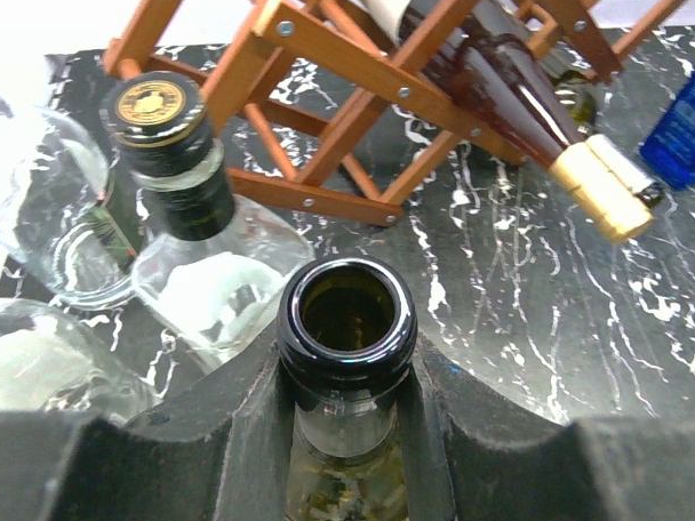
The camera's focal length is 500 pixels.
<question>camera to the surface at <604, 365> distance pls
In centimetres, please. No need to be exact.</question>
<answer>I'd say 39 cm.</answer>
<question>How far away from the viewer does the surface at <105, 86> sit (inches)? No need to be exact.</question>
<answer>Around 22 in.</answer>
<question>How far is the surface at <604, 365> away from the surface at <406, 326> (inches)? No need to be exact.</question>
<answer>My estimate is 14 in.</answer>
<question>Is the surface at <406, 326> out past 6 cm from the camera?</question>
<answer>yep</answer>
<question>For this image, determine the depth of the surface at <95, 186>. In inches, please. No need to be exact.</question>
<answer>Somewhere near 13 in.</answer>
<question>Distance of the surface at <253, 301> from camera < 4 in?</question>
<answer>nope</answer>
